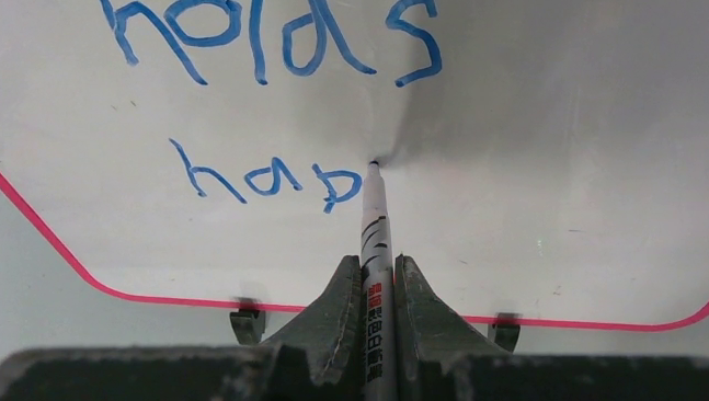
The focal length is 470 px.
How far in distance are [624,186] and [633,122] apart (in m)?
0.032

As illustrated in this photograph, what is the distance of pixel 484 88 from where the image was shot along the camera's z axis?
0.512ft

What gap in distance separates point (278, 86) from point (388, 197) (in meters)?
0.066

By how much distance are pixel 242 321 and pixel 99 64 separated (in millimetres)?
161

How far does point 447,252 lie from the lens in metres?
0.224

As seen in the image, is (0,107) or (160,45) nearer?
(160,45)

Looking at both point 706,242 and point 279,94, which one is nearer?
point 279,94

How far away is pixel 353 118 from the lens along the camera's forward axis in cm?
17.2

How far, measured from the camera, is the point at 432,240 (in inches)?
8.62

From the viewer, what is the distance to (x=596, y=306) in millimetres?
243

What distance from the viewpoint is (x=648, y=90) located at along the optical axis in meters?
0.148

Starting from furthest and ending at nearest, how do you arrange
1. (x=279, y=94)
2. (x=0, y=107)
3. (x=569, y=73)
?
(x=0, y=107)
(x=279, y=94)
(x=569, y=73)

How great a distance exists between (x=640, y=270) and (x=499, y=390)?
22.6cm

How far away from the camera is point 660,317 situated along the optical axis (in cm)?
24.4

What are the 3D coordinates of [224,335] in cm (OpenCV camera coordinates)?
(-8.5, 8.8, 31.0)

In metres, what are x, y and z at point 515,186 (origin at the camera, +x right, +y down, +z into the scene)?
(0.065, -0.005, 0.187)

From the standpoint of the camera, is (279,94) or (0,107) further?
(0,107)

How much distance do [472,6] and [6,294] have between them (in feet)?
1.160

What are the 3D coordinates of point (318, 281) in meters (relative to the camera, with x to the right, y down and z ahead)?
(-0.019, 0.044, 0.256)

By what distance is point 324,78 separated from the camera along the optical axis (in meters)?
0.161

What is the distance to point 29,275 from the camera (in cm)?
32.7

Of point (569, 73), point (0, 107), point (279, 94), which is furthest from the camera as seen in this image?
point (0, 107)

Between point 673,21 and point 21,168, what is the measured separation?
256 mm
